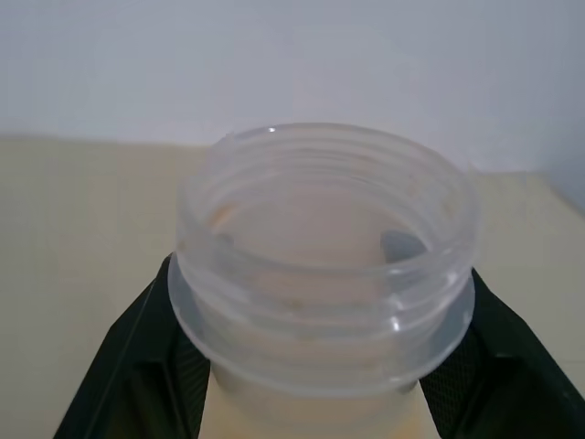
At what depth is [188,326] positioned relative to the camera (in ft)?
0.212

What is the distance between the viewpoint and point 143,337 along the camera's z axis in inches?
2.42

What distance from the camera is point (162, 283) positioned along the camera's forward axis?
0.234ft

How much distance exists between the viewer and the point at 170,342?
0.198ft

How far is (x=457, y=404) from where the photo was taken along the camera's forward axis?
67 mm

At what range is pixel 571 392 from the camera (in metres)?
0.058

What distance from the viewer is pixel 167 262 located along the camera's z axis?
3.01 inches

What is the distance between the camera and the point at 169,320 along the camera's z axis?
0.209 feet
